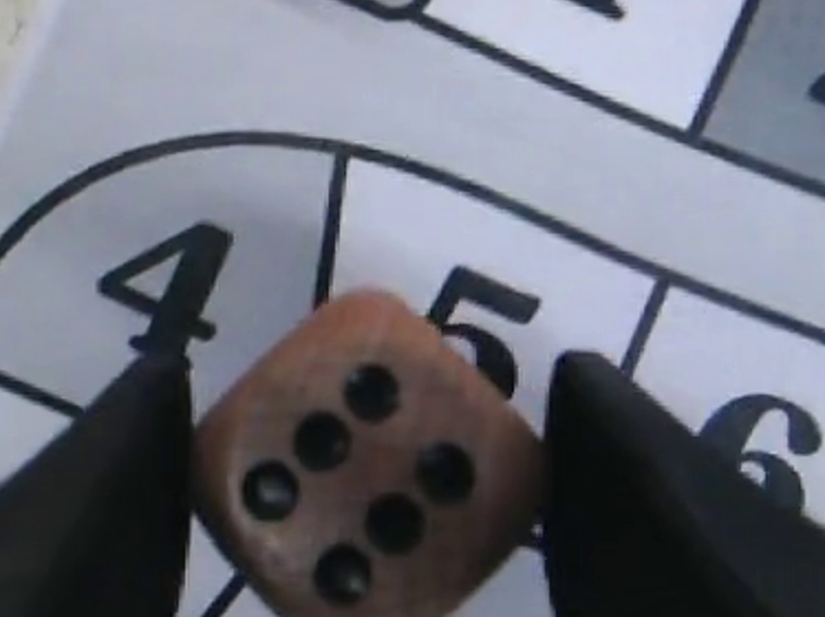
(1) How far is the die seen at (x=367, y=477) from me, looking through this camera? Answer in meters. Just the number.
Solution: 0.105
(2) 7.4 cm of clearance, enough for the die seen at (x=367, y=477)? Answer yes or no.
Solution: Yes
